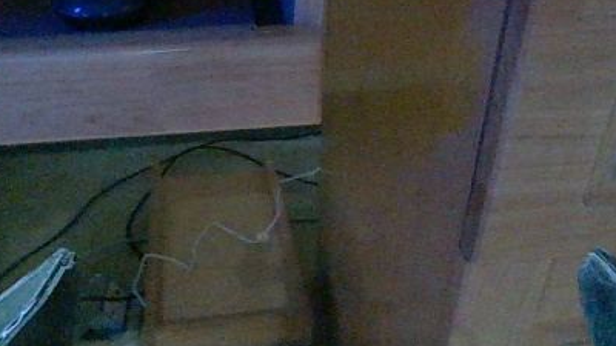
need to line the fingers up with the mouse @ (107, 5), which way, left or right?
left
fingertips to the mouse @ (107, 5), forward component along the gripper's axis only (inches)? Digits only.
8.3
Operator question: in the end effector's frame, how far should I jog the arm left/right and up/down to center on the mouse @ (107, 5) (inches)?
left: 3.5, down: 0.9
